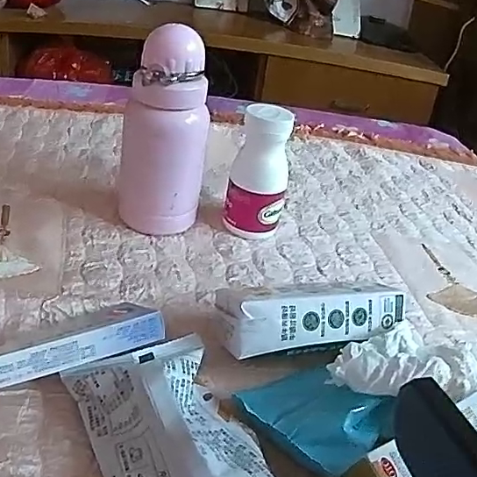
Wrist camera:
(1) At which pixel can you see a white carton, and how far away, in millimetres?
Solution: [308, 321], 310 millimeters
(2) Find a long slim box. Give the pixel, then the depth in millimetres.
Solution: [67, 350], 285 millimeters
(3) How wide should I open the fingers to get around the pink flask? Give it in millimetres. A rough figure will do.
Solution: 67
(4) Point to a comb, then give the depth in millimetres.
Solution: not in view
